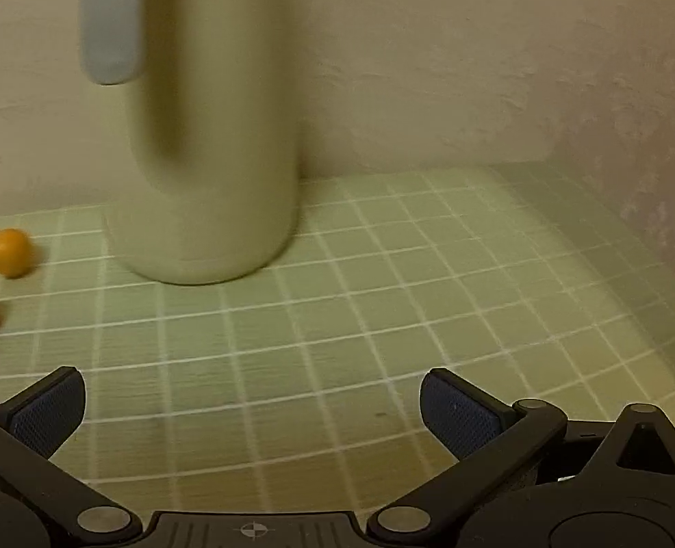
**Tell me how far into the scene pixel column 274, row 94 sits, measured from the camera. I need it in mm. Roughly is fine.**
260

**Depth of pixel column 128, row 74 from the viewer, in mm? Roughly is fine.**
176

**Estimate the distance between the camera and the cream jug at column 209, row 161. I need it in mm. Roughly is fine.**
252

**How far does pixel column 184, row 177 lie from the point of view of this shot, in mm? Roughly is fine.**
253

